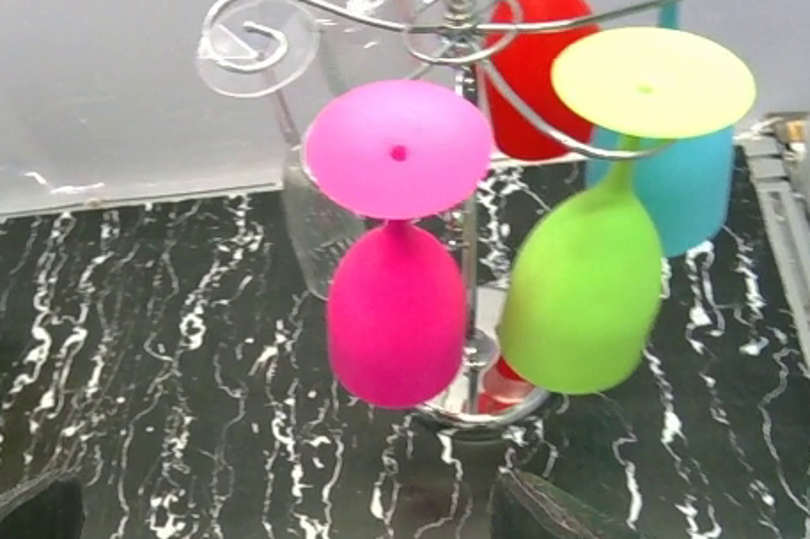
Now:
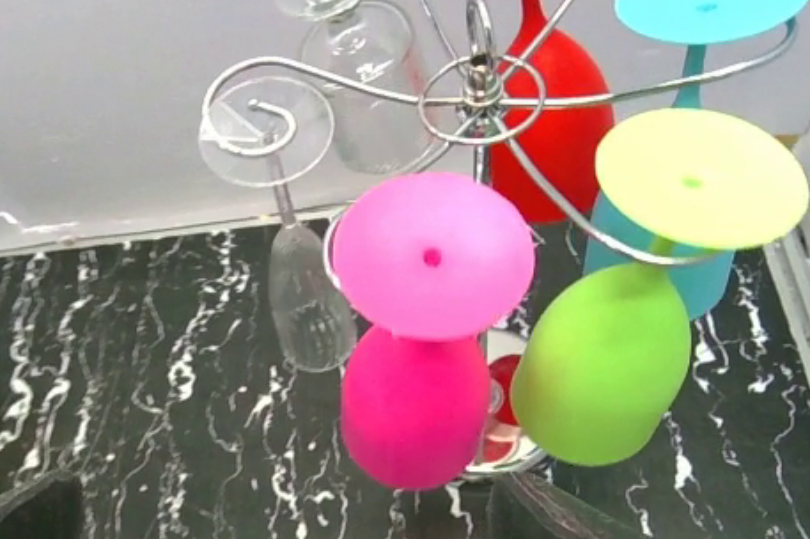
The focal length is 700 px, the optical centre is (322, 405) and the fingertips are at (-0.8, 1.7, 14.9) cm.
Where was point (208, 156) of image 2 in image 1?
[206, 74]
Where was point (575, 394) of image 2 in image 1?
[548, 314]
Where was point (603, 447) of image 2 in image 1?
[582, 374]
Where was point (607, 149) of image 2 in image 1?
[563, 62]
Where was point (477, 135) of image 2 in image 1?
[455, 56]
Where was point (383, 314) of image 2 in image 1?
[352, 198]
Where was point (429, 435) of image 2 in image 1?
[407, 343]
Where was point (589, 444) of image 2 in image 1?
[567, 371]
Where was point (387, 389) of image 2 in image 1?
[367, 300]
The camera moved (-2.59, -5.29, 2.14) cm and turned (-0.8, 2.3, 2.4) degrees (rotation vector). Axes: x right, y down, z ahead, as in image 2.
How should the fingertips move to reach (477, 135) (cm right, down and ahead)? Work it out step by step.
Same point in image 1: (455, 56)
Lens distortion: small
Corrected for the turn = (455, 56) rotated by (0.8, -2.3, -2.4) degrees = (412, 41)
Disparity in y = 41 − 135 = -94 px
Pixels from centre = 41 − 405 = -364 px
Depth = (focal length × move down − pixels from centre × move ahead) ÷ disparity = (700 × (-5.29) − (-364) × 2.14) ÷ (-94) = (-3703 − (-778.96)) ÷ (-94) = -2924.04 ÷ (-94) = 31.1 cm
Right of the camera ≈ 7.0 cm
Down from the camera ≈ -12.1 cm
From the fingertips = (right, down, depth) − fingertips = (7.0, -12.1, 31.1) − (-0.8, 1.7, 14.9) = (7.8, -13.8, 16.2) cm
Would closing now pinch that exact spot? no
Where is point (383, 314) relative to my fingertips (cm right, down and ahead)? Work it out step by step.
Same point in image 1: (352, 198)
Lens distortion: small
Corrected for the turn = (352, 198) rotated by (0.8, -2.3, -2.4) degrees = (315, 187)
Disparity in y = 187 − 314 = -127 px
Pixels from centre = 187 − 405 = -218 px
Depth = (focal length × move down − pixels from centre × move ahead) ÷ disparity = (700 × (-5.29) − (-218) × 2.14) ÷ (-127) = (-3703 − (-466.52)) ÷ (-127) = -3236.48 ÷ (-127) = 25.5 cm
Right of the camera = (x − centre x) × depth ÷ focal length = (383 − 322) × 25.5 ÷ 700 = 2.2 cm
Down from the camera = (y − centre y) × depth ÷ focal length = (314 − 405) × 25.5 ÷ 700 = -3.3 cm
From the fingertips = (right, down, depth) − fingertips = (2.2, -3.3, 25.5) − (-0.8, 1.7, 14.9) = (3.0, -5.0, 10.6) cm
Would closing now pinch that exact spot? no
